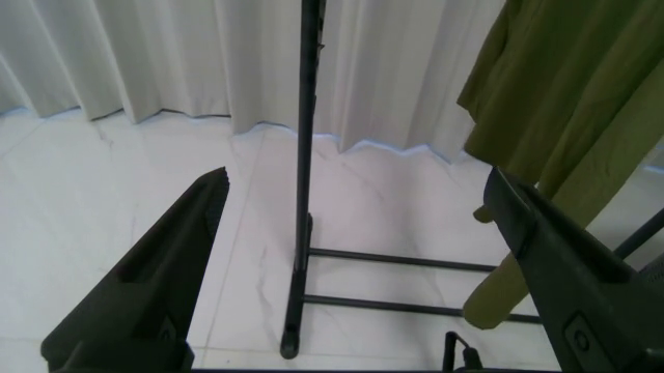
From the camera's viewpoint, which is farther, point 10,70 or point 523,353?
point 10,70

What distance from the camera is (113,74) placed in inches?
46.39

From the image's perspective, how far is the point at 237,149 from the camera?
4.040ft

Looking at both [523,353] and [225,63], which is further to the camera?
[225,63]

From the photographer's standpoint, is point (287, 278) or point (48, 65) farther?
point (48, 65)

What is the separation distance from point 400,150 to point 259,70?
61.3cm

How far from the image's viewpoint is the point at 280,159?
122.8 centimetres

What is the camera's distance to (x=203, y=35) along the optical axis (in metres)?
1.096

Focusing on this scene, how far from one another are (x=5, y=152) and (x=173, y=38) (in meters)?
0.665

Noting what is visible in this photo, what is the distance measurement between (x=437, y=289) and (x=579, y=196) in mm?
621

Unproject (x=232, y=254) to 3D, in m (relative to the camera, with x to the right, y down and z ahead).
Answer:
(-0.267, 0.177, 0.912)

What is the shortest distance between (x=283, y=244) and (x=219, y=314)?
0.821ft

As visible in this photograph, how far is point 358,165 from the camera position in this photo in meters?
1.253

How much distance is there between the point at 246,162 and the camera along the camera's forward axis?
1.189m

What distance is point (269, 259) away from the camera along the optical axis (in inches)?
35.87

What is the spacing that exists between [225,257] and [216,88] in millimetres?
658

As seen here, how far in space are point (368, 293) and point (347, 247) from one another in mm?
156

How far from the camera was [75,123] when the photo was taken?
1.222 m

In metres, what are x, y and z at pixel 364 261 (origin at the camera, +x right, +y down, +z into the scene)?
(0.092, 0.202, 0.944)

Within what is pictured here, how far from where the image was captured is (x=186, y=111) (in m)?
1.279

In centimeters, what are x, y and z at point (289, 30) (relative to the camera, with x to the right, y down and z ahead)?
(-13.5, -51.1, 107.9)
